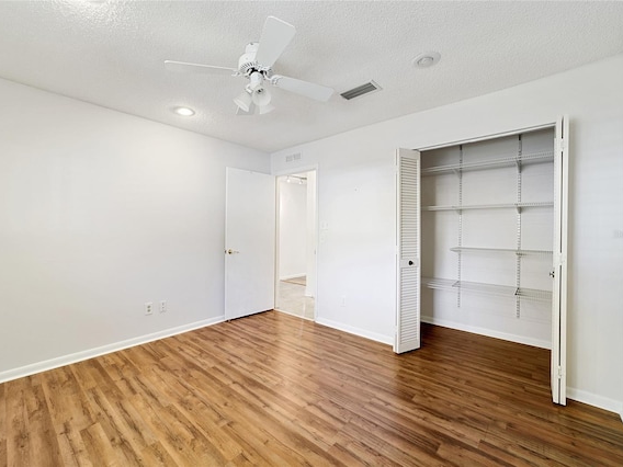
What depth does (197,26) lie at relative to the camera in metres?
1.77

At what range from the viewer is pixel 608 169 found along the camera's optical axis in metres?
2.17

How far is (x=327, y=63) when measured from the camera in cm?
216

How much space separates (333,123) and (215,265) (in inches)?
97.0

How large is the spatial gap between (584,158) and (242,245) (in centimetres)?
374

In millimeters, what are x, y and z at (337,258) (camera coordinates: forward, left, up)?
(3822, -340, -335)

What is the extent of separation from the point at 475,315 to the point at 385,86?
9.73 ft

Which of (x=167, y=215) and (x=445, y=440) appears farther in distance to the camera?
(x=167, y=215)

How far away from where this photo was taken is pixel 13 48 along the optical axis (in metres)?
1.96

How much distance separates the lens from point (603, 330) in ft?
7.14

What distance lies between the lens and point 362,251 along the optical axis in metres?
3.57

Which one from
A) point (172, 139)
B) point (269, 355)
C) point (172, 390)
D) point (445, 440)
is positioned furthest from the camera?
point (172, 139)

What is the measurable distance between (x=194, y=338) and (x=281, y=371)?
4.43 ft

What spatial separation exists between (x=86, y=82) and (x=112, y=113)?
571mm

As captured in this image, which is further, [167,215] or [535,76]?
[167,215]

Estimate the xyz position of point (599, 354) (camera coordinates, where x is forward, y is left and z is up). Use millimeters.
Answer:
(2195, -2154, -910)

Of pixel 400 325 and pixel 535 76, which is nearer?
pixel 535 76

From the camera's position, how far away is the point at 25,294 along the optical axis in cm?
245

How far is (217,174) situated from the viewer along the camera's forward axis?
12.9 feet

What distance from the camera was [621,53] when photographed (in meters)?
2.12

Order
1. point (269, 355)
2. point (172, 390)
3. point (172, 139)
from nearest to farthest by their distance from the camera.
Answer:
1. point (172, 390)
2. point (269, 355)
3. point (172, 139)

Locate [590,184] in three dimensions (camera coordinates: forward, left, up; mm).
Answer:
(2227, -2122, 371)

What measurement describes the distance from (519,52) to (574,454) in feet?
8.65
